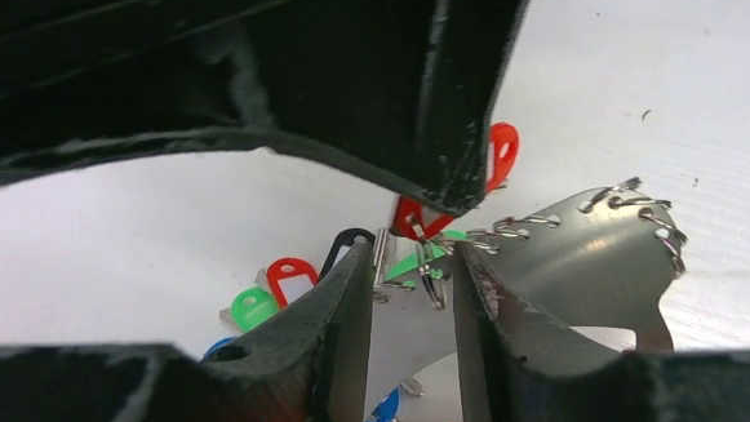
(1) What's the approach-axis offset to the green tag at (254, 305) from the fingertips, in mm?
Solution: 24 mm.
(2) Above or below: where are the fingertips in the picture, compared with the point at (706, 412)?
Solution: Above.
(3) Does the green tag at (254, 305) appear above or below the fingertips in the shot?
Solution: Below.
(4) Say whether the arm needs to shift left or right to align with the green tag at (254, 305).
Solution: Left.
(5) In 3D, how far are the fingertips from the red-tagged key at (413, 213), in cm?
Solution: 2.2 cm.
